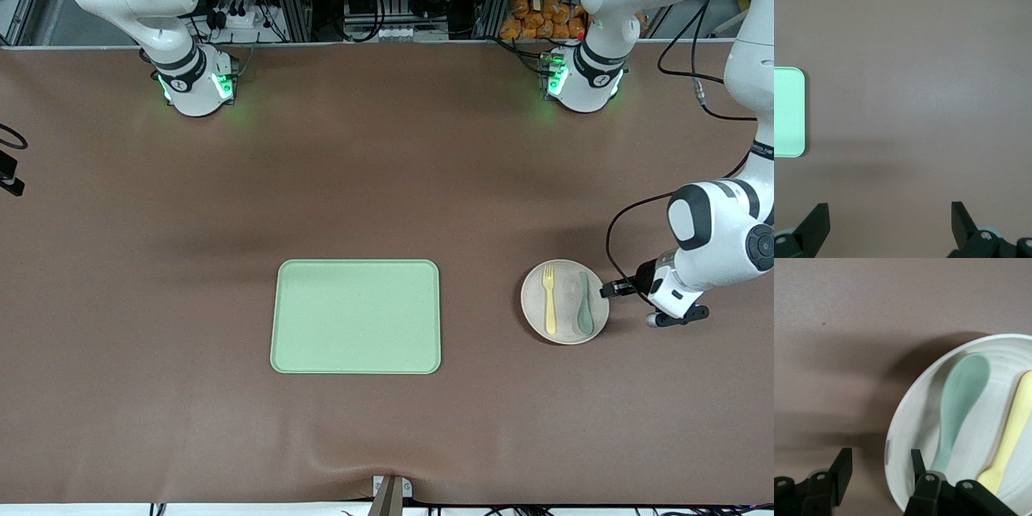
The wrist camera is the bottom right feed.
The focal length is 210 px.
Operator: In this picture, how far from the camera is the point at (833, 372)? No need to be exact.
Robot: 167 mm
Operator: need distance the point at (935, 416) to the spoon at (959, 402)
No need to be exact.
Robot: 26 mm
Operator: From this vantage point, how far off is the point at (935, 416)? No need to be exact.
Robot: 196 mm
